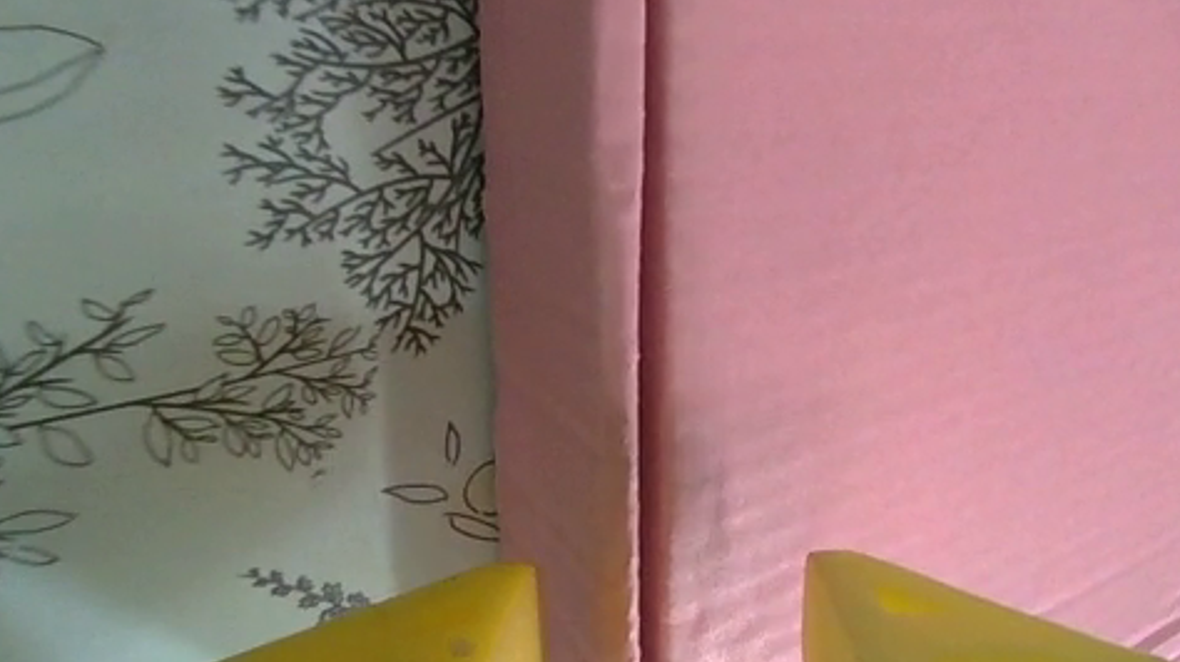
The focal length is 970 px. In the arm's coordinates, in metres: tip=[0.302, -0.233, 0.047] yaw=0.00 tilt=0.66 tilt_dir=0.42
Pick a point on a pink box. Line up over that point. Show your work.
Pink box: at (967, 100)
Spot straight below the gripper: (669, 599)
Offset right in the image ≈ 0.039 m
Offset up in the image ≈ 0.047 m
Image right, in the arm's axes = (cos(yaw), sin(yaw)) = (cos(0.00), sin(0.00)) = (1.000, 0.000)
Image up, in the arm's axes = (-sin(yaw), cos(yaw)) = (0.000, 1.000)
Move = offset right * image right + offset up * image up = 0.039 * (1.000, 0.000) + 0.047 * (0.000, 1.000) = (0.039, 0.047) m
Goal = tip + move = (0.302, -0.233) + (0.039, 0.047) = (0.341, -0.186) m
Length of the move = sqrt(0.039^2 + 0.047^2) = 0.061 m
Lined up already (within 0.02 m)? 0.061 >= 0.02, so no
